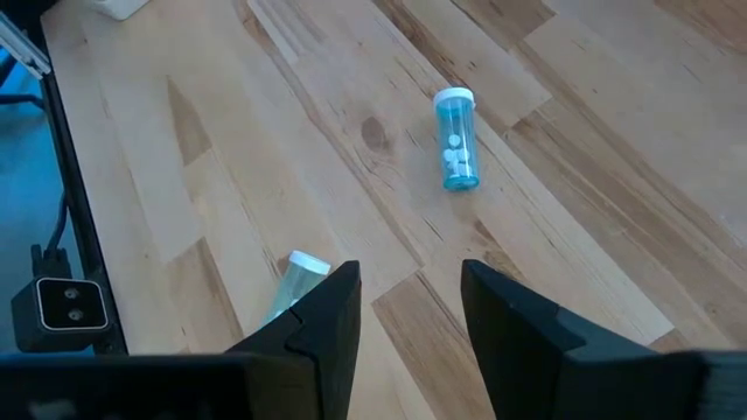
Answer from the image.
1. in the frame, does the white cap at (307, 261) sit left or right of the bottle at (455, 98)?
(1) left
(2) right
1
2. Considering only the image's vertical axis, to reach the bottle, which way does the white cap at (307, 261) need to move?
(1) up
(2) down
1
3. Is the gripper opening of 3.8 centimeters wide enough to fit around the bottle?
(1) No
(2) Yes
2
